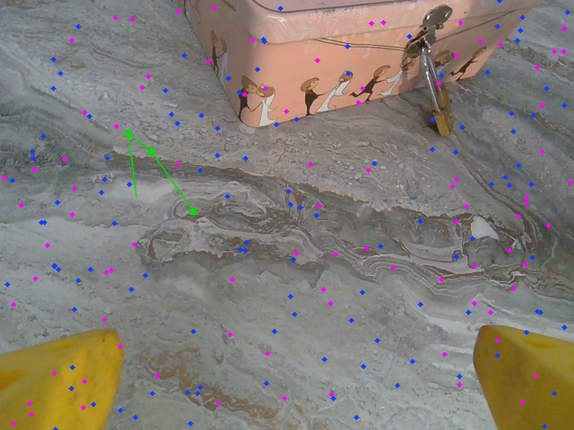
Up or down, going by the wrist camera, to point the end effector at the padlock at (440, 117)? up
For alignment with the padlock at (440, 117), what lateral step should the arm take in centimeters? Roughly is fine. right by 11 centimetres
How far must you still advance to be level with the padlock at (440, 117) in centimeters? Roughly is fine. 20 centimetres
